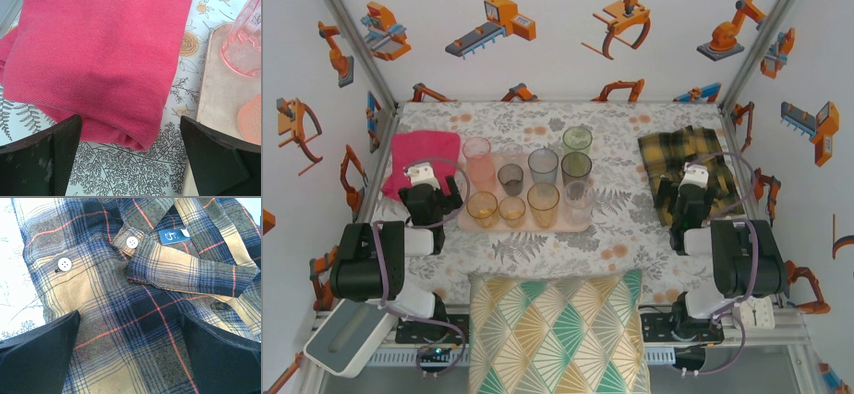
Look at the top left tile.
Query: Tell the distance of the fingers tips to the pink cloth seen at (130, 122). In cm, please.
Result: 0.7 cm
